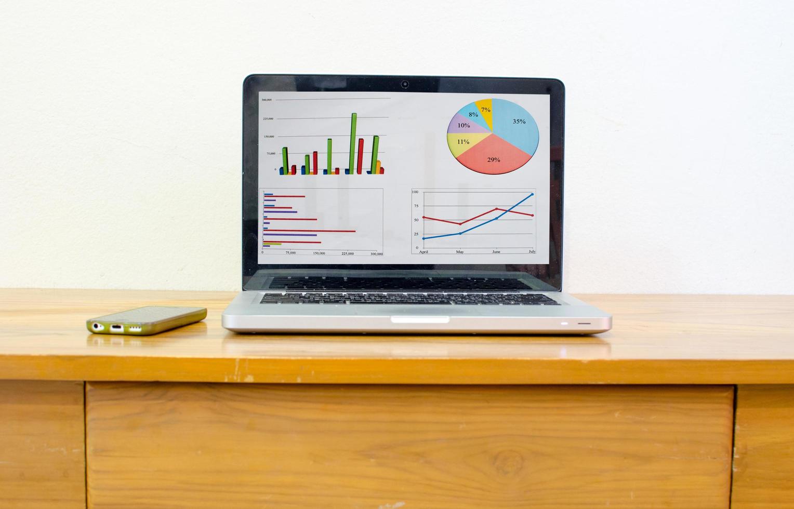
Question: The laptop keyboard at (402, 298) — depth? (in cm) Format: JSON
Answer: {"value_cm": 50.5}

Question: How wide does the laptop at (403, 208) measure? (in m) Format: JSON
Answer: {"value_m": 0.330}

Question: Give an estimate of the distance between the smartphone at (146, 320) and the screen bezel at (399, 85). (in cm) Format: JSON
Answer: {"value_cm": 33.0}

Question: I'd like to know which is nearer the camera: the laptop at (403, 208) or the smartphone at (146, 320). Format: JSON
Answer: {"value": "smartphone"}

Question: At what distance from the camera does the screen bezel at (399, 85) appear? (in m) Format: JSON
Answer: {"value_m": 0.565}

